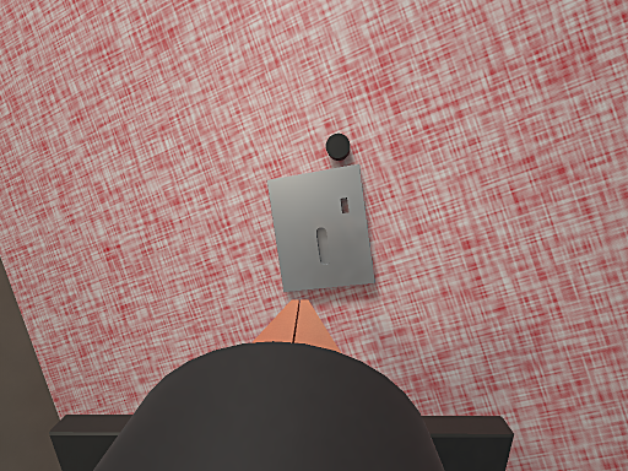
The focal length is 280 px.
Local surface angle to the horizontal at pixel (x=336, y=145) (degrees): 0
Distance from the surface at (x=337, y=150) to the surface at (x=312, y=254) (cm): 9.2
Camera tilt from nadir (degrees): 10
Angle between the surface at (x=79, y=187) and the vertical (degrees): 90
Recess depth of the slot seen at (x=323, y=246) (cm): 0.5
